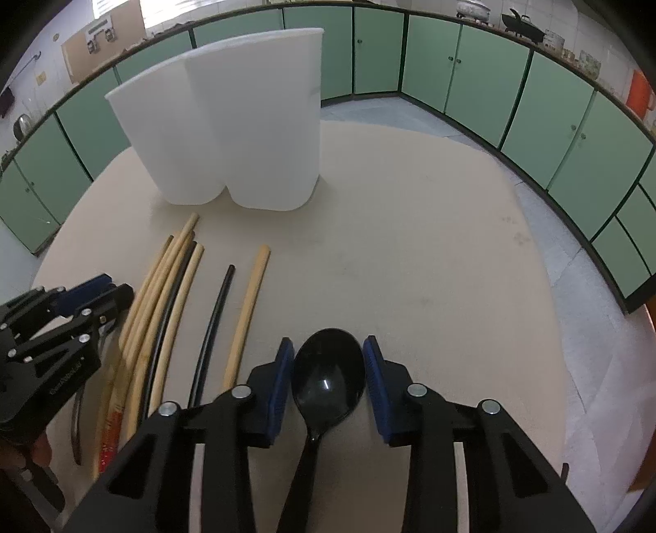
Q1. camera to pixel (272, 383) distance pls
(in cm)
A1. 8.3 cm.

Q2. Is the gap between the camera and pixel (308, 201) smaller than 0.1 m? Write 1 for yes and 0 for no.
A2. 0

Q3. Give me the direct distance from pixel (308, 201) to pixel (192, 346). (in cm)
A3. 13.1 cm.

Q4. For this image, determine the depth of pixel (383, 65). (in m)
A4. 1.271 m.

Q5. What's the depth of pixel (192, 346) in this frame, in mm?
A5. 130 mm.

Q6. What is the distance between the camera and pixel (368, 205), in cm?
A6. 18.1 cm.

